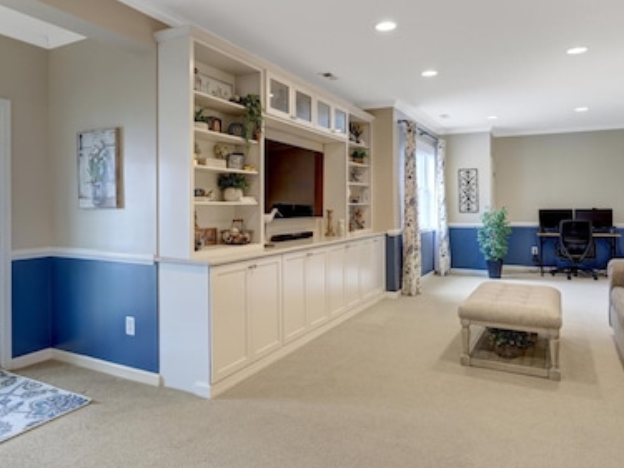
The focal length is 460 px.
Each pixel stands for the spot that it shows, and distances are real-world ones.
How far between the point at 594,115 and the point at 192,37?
6.36 meters

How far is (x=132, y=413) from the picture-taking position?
274cm

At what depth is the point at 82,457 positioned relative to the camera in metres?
2.27

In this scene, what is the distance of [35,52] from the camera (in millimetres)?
3585

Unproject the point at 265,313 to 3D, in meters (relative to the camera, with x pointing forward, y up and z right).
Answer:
(3.56, -0.61, -0.37)

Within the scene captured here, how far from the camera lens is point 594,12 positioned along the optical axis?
122 inches

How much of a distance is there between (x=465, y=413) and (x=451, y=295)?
3733 millimetres

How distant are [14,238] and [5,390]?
43.5 inches

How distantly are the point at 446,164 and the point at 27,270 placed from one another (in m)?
6.92

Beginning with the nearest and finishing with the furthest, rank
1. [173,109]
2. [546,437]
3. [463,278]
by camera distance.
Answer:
1. [546,437]
2. [173,109]
3. [463,278]

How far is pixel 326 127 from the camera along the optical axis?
4.92 metres

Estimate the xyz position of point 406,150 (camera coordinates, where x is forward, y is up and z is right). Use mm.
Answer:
(6375, 1159, 1298)

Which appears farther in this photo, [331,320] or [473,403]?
[331,320]

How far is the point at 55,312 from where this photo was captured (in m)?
3.68

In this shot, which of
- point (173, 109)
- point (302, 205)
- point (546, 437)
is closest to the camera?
point (546, 437)

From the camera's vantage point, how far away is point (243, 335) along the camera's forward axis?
3304 mm

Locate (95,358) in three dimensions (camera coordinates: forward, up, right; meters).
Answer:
(3.45, -0.93, -1.63)

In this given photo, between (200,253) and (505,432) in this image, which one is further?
(200,253)

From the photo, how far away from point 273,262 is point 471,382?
1.67 metres

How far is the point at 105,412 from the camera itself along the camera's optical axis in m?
2.75

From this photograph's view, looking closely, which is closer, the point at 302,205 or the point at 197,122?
the point at 197,122

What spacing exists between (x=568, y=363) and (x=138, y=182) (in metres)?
3.50

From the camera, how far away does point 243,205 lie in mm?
3812
